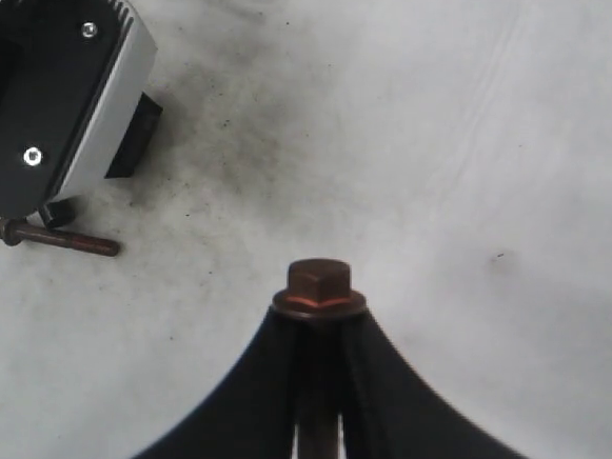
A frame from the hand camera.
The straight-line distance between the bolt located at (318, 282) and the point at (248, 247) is 20.4 centimeters.
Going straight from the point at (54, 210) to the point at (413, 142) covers 21.6 centimeters.
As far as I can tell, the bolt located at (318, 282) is 10.5 centimeters from the camera.
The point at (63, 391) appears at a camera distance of 32.5 centimeters.
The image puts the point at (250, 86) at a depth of 30.7 centimeters.
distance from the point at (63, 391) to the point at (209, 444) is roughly 29.9 centimeters
